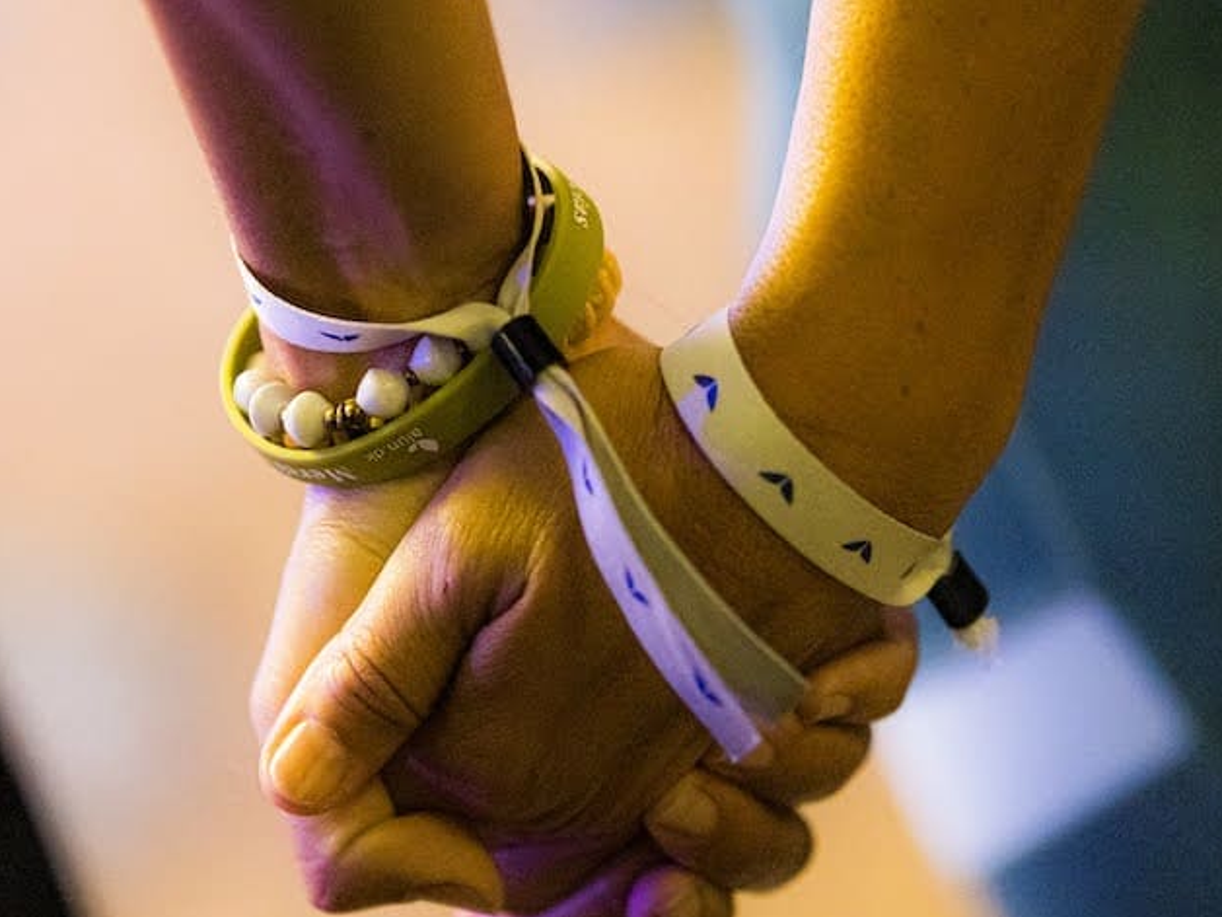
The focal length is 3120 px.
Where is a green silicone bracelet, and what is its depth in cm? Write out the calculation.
Position in the image: (469, 382)
Edge pixels: (287, 476), (600, 252)
Size in pixels = sqrt((600 - 287)**2 + (476 - 252)**2) = 385 px
True size ~ 6.6 cm
Distance = focal length * true size / size in pixels = 3120 * 6.6 / 385 = 53.5 cm
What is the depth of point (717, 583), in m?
0.51
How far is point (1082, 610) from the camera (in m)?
0.58
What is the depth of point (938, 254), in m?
0.49
